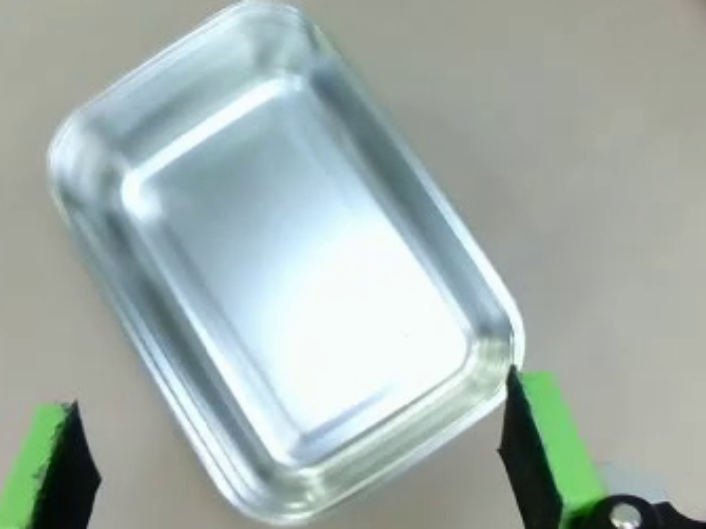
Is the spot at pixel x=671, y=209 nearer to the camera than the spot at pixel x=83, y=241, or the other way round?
spot at pixel x=83, y=241
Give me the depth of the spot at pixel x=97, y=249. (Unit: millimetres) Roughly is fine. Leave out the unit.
296
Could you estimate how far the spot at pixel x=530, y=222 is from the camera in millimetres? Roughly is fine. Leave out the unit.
336
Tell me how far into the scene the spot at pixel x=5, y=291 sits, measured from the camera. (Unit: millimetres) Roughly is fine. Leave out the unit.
340
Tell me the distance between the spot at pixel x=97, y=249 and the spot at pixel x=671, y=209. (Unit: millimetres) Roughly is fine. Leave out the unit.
253
